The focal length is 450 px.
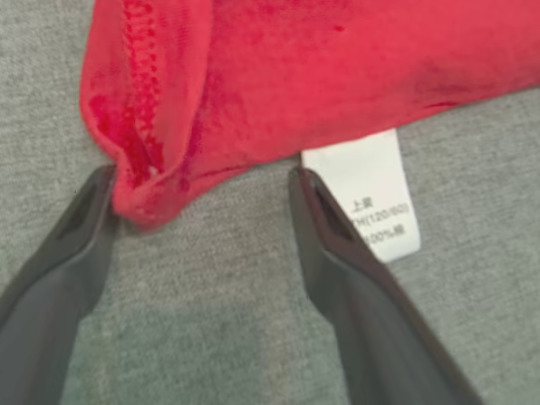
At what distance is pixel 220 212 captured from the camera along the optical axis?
0.105 meters

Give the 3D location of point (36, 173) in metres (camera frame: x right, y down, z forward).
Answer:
(-0.052, -0.006, 0.092)

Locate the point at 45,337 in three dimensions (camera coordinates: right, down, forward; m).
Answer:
(-0.035, 0.021, 0.065)

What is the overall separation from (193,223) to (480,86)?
0.284 feet

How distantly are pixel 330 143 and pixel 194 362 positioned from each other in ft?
0.201

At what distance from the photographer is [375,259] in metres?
0.085

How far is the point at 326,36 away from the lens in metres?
0.108

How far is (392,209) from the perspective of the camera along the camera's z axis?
0.391 ft

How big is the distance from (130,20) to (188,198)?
0.136 ft

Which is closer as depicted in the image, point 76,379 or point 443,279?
point 76,379

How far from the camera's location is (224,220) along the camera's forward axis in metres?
0.106

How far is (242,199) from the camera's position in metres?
0.108

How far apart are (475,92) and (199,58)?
8.1cm

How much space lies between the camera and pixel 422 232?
124 mm

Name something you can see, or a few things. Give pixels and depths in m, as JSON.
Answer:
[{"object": "small white care label", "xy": [369, 198], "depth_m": 0.117}]

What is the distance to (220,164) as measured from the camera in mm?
103

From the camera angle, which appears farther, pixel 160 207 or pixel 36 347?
pixel 160 207

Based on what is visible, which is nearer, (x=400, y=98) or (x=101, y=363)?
(x=101, y=363)
